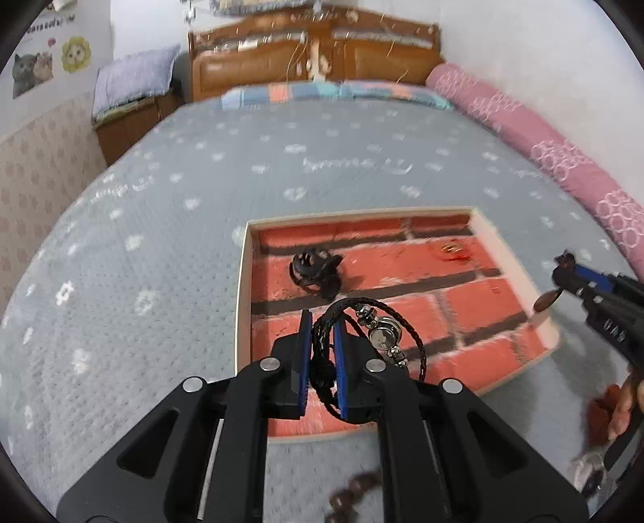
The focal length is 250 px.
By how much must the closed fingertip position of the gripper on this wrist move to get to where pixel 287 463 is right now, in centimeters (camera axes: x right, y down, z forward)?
(-2.7, 12.9, 1.4)

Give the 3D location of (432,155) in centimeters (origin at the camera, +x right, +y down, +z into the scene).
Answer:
(28.1, -25.6, 55.5)

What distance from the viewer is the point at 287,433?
162mm

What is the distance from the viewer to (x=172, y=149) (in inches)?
24.65

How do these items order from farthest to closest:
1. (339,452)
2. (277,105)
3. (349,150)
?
(277,105), (349,150), (339,452)

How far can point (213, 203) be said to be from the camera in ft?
1.295

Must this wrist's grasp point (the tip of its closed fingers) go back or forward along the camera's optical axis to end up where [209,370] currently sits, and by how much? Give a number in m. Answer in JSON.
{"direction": "forward", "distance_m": 0.068}

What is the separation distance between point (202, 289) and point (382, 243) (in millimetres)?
229

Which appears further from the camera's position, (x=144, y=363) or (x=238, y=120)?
(x=238, y=120)

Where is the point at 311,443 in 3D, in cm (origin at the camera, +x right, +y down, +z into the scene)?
(-0.8, 15.0, 15.7)

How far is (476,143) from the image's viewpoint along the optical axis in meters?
0.684

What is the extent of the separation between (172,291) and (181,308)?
32 millimetres

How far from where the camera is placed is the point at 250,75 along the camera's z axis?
1.210m

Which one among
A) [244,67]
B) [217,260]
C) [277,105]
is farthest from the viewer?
[244,67]

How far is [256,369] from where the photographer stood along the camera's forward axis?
7.1 cm

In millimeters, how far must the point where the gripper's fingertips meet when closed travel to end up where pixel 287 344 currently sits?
43

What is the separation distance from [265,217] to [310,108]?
782 mm

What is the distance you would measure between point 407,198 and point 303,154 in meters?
0.267

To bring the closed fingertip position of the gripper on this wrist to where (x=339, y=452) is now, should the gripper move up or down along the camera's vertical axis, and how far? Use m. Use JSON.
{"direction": "down", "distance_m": 0.121}

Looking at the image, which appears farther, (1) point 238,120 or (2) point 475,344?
(1) point 238,120

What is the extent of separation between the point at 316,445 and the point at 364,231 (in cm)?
25.6

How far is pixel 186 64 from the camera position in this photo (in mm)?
1129

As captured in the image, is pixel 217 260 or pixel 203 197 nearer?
pixel 217 260

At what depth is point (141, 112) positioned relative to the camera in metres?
1.040

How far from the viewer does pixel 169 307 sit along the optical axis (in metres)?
0.244

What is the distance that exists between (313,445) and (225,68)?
70.89 inches

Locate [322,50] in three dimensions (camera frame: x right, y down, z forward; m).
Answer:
(0.004, -1.320, 1.196)
